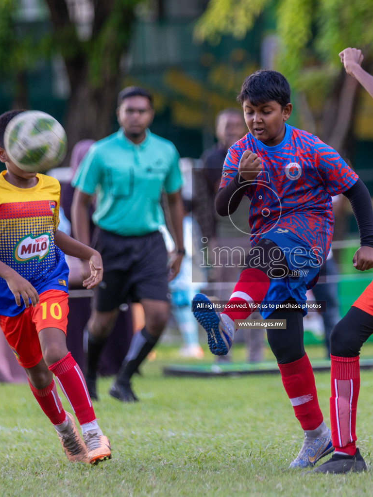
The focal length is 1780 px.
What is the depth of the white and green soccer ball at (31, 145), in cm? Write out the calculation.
Opposite edges: (3, 141), (66, 141)
Real span ≈ 30.2 cm
Apparent span = 66 − 3 = 63 px
Distance = focal length × real span ÷ apparent span = 1780 × 30.2 ÷ 63 = 853.3 cm
